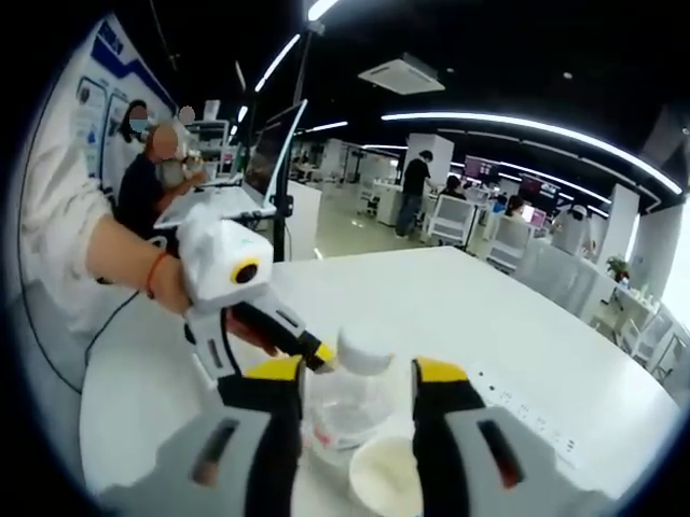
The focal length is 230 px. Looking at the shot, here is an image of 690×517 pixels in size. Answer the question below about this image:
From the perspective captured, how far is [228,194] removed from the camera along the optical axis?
56.0cm

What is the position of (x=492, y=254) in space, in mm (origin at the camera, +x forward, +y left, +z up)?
(2079, -1437, 71)

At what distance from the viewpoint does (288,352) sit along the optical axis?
20.2 cm

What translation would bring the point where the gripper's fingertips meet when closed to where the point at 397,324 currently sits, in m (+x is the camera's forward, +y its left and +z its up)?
(0.272, -0.065, -0.061)

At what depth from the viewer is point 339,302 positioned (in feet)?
1.448

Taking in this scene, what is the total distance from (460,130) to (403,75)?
318.4cm

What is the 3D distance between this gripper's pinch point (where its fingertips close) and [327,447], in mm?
93

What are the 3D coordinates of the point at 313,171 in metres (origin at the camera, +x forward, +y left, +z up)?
(5.330, 1.071, 2.263)

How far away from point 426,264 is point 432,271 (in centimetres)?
5.2

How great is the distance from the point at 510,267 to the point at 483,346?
2.029 m

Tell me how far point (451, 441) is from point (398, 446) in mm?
121

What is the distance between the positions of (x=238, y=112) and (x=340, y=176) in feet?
9.951

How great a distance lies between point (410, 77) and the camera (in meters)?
2.172

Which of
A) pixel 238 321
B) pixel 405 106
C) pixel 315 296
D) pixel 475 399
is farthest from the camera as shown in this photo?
pixel 405 106

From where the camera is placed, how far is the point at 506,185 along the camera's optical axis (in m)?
4.541

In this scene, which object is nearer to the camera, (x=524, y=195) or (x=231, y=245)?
(x=231, y=245)

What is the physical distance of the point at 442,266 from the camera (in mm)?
709

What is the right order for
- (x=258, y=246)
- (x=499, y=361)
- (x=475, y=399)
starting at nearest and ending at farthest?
(x=475, y=399)
(x=258, y=246)
(x=499, y=361)

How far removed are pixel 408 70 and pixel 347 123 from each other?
3483 mm

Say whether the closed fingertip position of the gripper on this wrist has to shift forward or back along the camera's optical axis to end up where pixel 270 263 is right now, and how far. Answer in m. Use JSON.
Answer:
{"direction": "forward", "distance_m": 0.056}

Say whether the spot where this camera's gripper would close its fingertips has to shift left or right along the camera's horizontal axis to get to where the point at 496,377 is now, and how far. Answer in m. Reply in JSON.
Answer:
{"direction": "right", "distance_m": 0.222}

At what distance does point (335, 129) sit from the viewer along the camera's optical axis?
513.7 cm

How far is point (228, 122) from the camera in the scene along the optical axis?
338.7cm

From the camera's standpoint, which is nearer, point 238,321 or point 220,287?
point 220,287

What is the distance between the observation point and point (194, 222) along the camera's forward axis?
0.139 meters

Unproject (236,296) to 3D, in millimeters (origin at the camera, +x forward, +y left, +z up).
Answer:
(174, 102, -30)

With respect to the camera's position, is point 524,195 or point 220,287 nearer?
point 220,287
